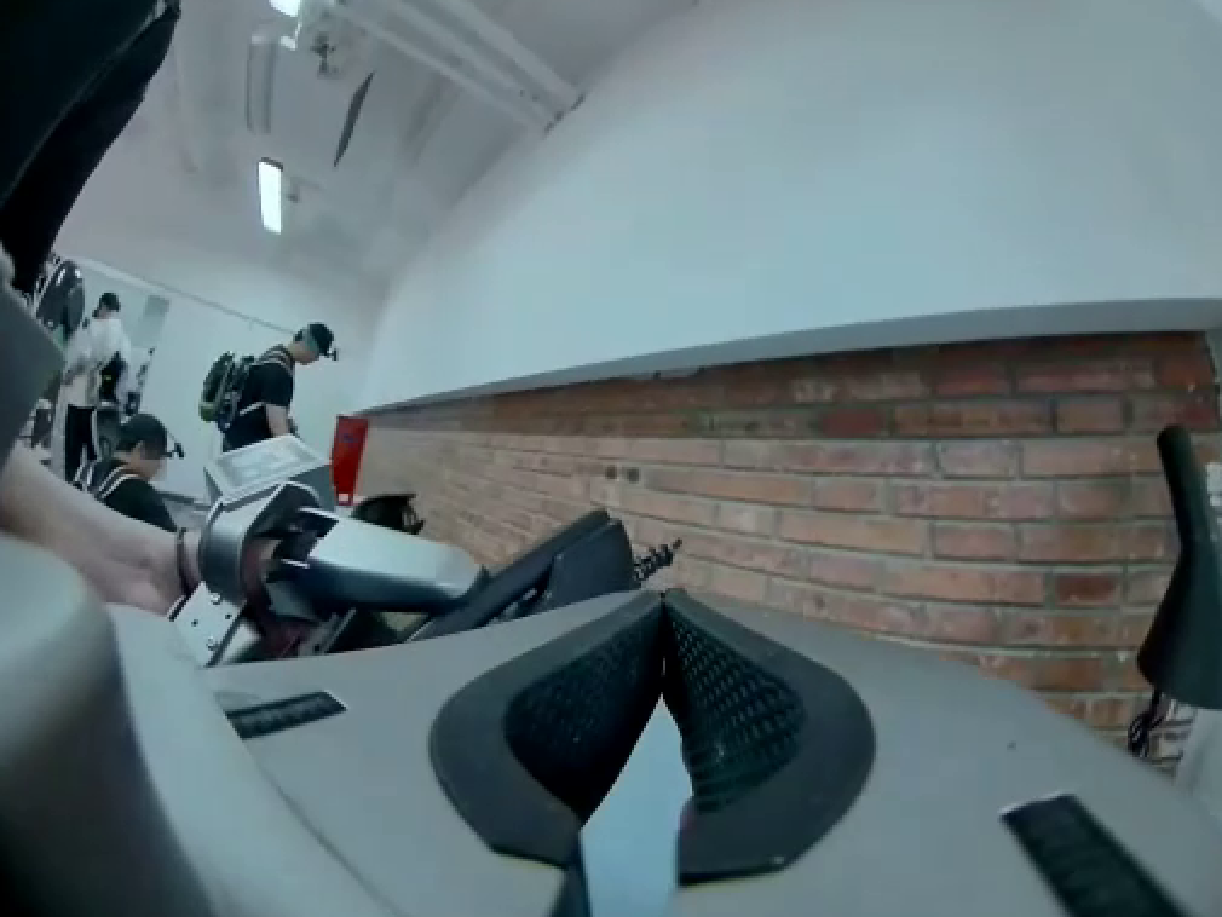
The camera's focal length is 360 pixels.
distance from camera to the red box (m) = 1.746
